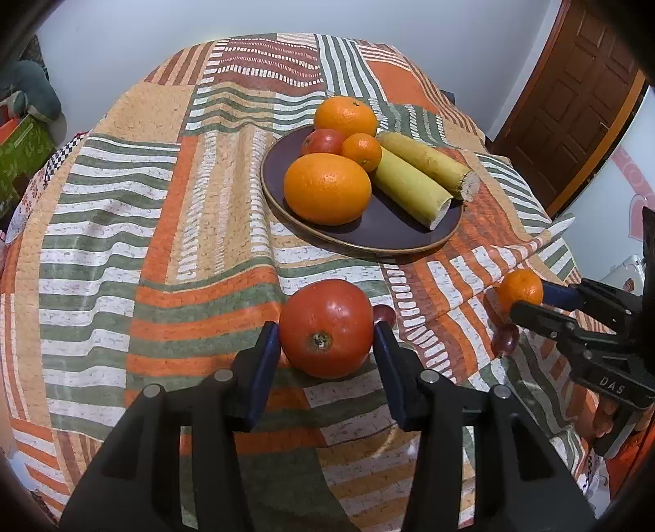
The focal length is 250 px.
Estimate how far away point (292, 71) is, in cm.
31.8
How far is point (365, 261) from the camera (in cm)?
17.7
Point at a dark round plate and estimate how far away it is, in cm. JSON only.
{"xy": [385, 229], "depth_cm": 19.5}
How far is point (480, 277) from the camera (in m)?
0.173
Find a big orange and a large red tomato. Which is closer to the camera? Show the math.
Big orange: at (326, 187), depth ≈ 15.6 cm
Large red tomato: at (326, 320), depth ≈ 10.2 cm
Comparison: 10.2 < 15.6
Answer: large red tomato
